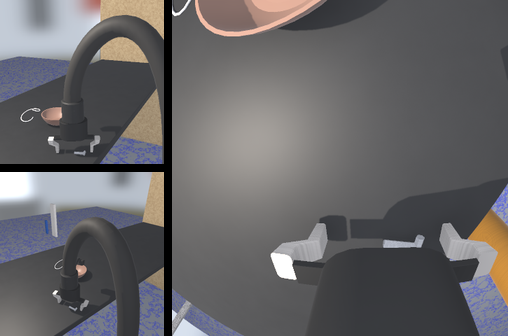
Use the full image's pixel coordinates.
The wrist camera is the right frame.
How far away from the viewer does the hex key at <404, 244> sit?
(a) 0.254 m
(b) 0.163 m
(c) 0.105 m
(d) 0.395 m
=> b
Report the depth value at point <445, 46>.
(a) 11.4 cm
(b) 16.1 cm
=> a
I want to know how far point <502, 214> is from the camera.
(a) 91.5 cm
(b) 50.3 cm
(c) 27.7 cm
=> a
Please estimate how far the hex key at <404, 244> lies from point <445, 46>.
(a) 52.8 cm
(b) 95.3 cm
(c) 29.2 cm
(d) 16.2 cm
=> d
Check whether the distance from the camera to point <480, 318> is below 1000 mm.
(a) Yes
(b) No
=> b
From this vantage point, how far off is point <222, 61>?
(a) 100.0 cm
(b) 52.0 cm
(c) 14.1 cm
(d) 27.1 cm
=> c
